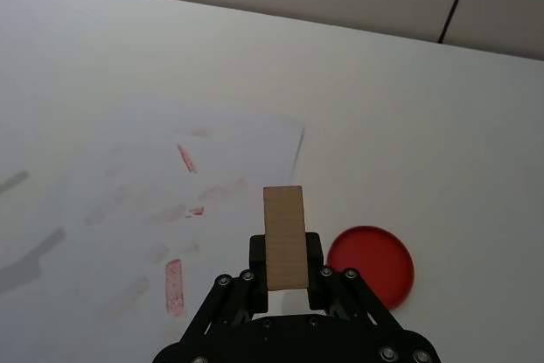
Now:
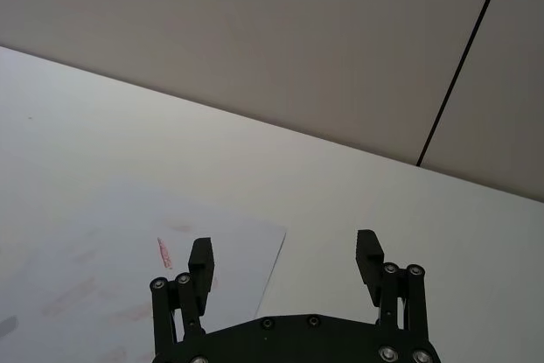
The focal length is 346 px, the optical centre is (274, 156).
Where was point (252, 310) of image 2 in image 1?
hidden
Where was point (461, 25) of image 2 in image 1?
out of view
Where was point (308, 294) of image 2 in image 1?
[331, 181]
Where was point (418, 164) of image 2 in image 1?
[440, 40]
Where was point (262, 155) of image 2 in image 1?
[272, 50]
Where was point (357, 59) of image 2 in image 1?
out of view
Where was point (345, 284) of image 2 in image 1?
[367, 169]
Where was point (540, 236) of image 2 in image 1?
out of view
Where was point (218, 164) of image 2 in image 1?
[226, 65]
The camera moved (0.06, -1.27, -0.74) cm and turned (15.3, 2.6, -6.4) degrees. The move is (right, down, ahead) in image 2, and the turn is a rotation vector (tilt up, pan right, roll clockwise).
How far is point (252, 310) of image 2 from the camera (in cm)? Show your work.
Match in image 1: hidden, so can't triangulate
Estimated depth: about 29.3 cm
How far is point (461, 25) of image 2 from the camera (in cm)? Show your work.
Match in image 1: out of view, so can't triangulate
Estimated depth: about 33.5 cm
